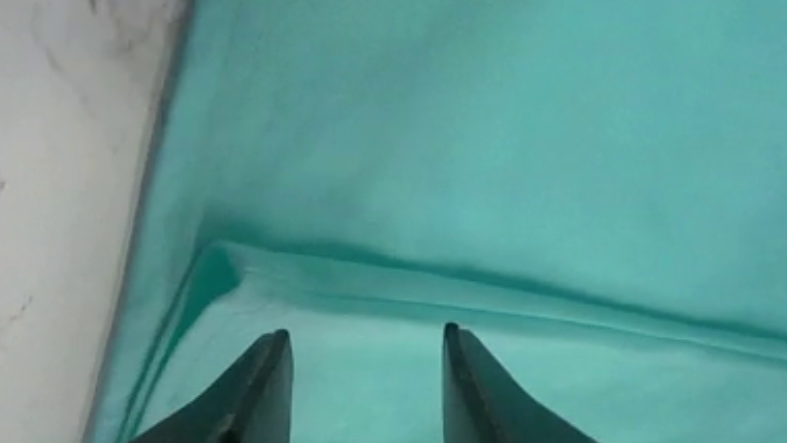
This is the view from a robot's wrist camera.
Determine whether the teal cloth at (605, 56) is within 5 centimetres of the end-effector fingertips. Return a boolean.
false
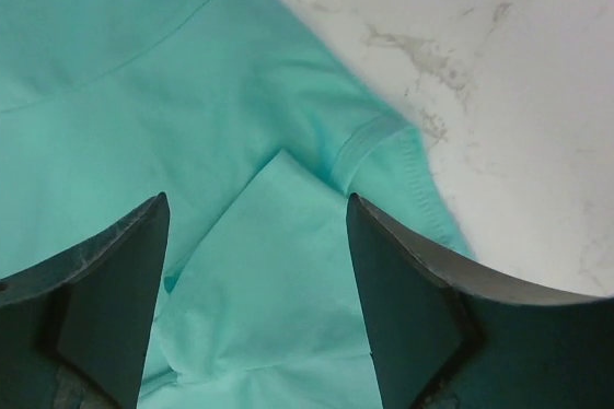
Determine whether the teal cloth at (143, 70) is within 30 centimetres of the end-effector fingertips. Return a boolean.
true
